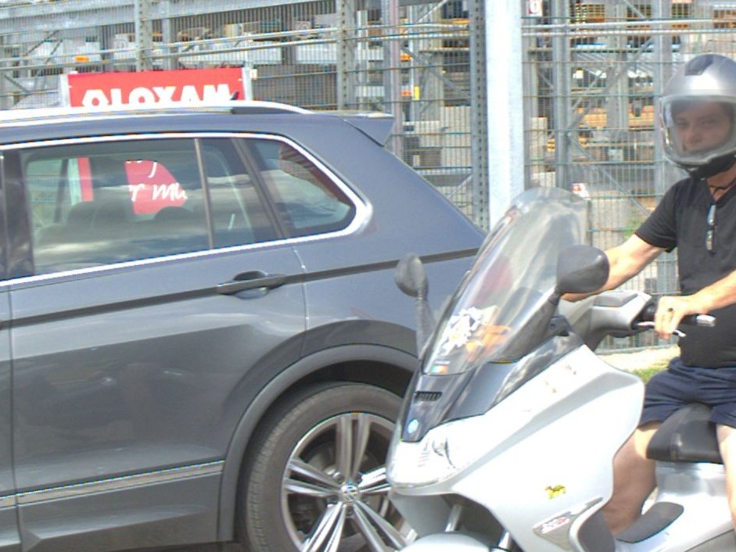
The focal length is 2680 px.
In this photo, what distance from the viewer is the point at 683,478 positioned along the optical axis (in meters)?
6.95

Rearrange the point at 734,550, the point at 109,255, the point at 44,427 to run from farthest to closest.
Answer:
the point at 109,255 > the point at 44,427 > the point at 734,550

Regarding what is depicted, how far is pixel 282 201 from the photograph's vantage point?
881 cm

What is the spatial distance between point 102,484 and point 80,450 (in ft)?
0.43

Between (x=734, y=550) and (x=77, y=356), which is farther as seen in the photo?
(x=77, y=356)

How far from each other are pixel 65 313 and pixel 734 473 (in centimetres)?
228

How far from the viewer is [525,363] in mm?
6315

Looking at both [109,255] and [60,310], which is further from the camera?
[109,255]

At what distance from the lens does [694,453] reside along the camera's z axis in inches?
266

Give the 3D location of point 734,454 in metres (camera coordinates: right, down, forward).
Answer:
(0.92, 0.44, 6.74)

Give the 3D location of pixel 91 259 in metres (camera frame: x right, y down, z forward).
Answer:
(-0.98, -0.06, 9.44)

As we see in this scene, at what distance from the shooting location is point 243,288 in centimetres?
835

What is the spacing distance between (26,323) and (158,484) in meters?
0.64

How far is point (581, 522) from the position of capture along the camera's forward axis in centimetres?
619

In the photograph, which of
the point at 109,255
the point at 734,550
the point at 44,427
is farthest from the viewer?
the point at 109,255

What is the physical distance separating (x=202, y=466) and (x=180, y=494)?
0.11 m

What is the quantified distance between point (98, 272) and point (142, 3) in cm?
1134

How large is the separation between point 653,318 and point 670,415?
1.75 ft

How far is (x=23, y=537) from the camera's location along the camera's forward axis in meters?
8.00

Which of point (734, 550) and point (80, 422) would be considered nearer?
point (734, 550)

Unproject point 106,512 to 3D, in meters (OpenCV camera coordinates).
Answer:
(-0.80, 0.72, 8.17)

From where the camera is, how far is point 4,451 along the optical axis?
7986mm

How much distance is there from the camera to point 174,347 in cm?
823
